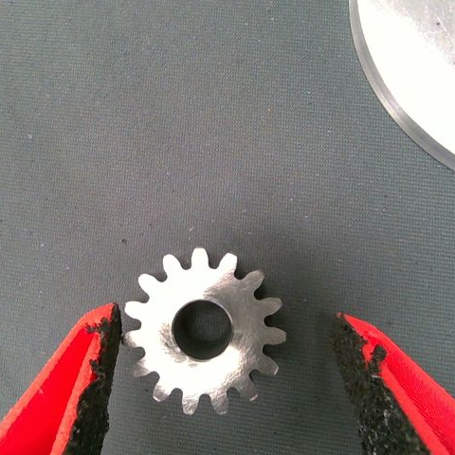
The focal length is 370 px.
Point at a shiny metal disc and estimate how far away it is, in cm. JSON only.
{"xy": [424, 49], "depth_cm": 11.2}
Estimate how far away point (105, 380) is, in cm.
7.9
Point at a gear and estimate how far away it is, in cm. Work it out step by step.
Location: (226, 372)
Opposite edges: (132, 331), (283, 331)
Apparent size = 283 - 132 = 151 px
True size ≈ 4.2 cm
Depth = focal length * true size / apparent size = 370 * 4.2 / 151 = 10.3 cm
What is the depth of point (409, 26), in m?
0.113
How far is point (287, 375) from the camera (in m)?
0.112
